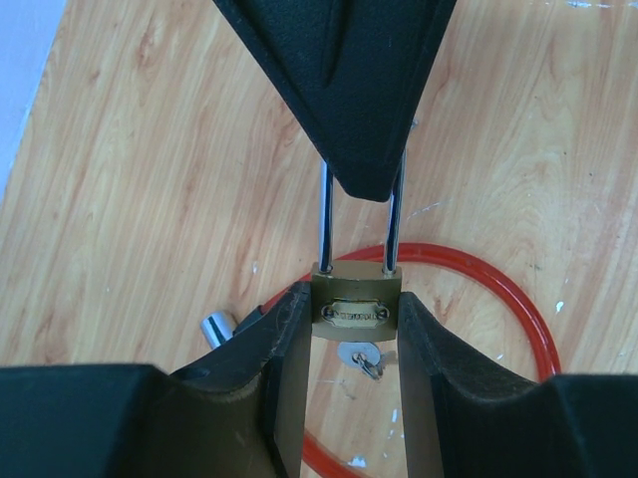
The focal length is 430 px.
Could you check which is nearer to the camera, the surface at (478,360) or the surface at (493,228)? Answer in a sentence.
That would be the surface at (478,360).

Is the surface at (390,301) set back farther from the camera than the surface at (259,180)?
no

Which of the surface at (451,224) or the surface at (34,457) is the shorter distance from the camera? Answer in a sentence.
The surface at (34,457) is nearer the lens.

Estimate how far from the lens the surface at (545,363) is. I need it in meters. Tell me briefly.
0.234 meters or so.

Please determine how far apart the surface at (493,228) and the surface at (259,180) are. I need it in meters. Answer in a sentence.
My estimate is 0.186 meters.

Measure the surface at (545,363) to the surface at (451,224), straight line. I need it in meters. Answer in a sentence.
I'd say 0.102 meters.

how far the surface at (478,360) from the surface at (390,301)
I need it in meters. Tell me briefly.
About 0.057 meters, straight-line.

